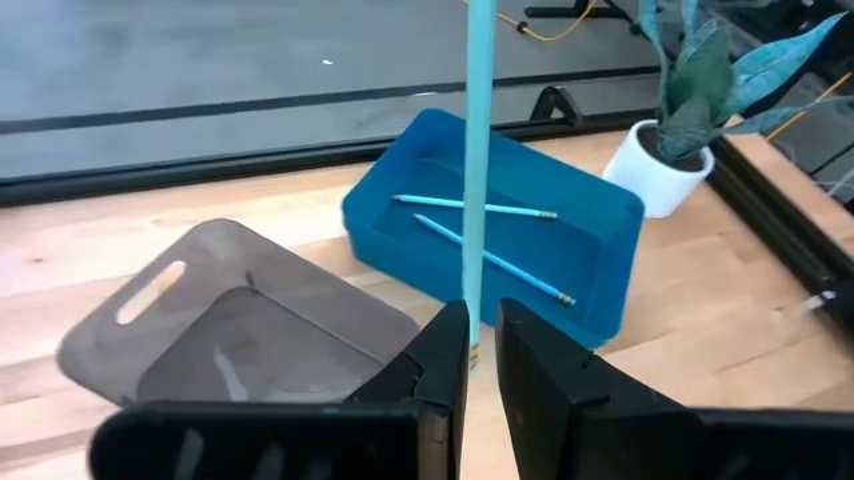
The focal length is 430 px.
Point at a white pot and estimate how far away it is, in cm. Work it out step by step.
Pixel: (635, 172)
Edges: (627, 138), (689, 193)
Span in the image = sqrt((689 - 627)^2 + (193 - 138)^2) = 83 px
Real span ≈ 9.4 cm
Distance = focal length * real span / span in the image = 430 * 9.4 / 83 = 48.7 cm
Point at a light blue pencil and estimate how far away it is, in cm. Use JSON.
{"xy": [511, 268], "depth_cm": 43.9}
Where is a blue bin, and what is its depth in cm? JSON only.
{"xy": [574, 251], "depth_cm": 47.4}
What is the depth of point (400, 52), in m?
2.366
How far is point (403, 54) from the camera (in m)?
2.361
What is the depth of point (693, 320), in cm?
44.4
